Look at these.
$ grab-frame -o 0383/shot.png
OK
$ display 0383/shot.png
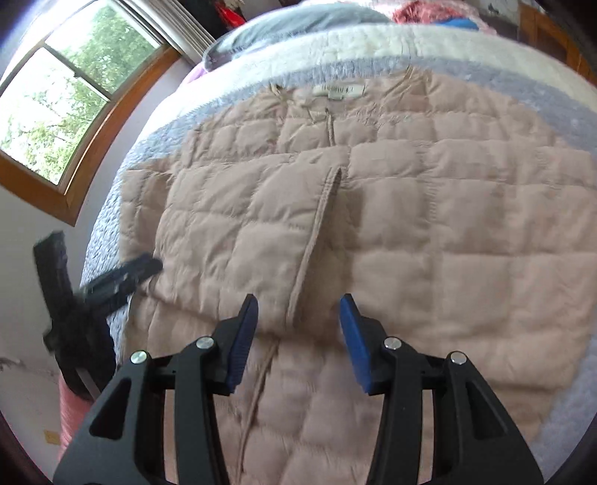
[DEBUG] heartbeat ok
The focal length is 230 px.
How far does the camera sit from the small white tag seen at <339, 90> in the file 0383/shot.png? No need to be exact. approx. 212 mm
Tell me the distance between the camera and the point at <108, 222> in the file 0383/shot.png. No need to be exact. approx. 400 mm
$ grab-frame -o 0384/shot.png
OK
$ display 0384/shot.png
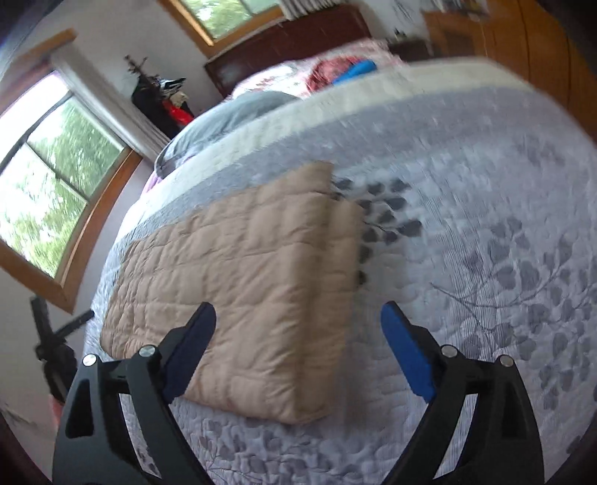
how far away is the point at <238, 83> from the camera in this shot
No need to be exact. approx. 2029 mm
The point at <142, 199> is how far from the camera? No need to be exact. approx. 730 mm
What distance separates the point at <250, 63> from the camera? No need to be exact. approx. 1865 mm
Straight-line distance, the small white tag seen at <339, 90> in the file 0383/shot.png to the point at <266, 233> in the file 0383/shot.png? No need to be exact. approx. 186 mm
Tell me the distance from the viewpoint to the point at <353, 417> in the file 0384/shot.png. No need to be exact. approx. 145 mm
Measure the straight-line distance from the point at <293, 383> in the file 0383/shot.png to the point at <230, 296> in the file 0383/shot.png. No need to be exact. approx. 78 mm
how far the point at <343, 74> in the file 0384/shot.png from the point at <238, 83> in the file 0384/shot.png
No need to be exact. approx. 1553 mm
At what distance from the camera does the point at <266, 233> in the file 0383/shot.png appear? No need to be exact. approx. 163 mm
